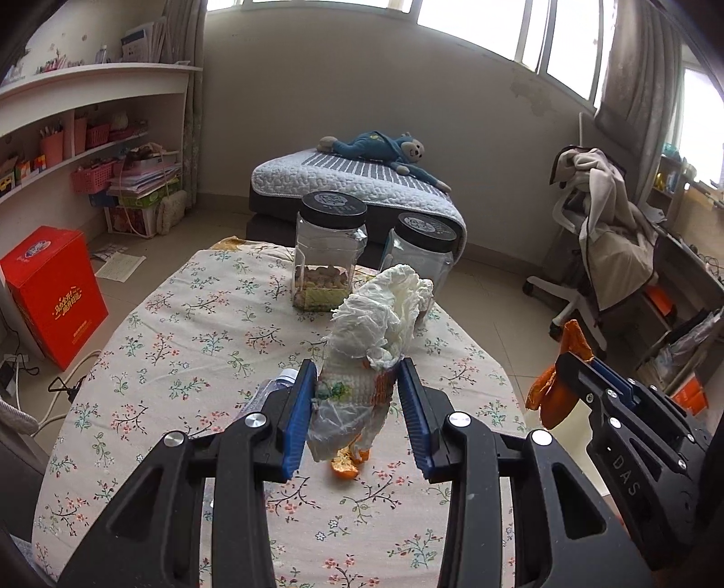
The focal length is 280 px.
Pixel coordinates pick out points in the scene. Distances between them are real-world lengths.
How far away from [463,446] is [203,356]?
339mm

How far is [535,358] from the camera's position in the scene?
85.5cm

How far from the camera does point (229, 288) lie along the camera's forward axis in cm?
42.3

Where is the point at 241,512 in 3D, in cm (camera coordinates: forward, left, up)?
(4.4, 2.5, -4.7)

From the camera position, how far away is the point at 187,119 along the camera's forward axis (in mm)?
890

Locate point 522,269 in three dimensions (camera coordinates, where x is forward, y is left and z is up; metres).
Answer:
(1.365, -0.929, 0.168)

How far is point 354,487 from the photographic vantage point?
23.5 cm

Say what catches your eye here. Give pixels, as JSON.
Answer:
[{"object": "printed band", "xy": [353, 391]}, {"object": "red box", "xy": [54, 289]}]

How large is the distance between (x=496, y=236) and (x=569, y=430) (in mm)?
1089

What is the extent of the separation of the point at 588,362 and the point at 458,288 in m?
1.022

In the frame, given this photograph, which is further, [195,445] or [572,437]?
[572,437]

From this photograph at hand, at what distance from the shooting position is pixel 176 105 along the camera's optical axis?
81.2cm

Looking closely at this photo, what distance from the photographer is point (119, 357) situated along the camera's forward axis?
269 mm

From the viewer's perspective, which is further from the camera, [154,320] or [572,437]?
[572,437]

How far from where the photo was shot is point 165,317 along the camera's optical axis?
35.2 centimetres

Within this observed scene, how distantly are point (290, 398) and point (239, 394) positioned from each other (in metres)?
0.241

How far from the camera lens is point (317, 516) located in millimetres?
203

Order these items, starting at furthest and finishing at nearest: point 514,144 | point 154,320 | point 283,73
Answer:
point 514,144 → point 283,73 → point 154,320
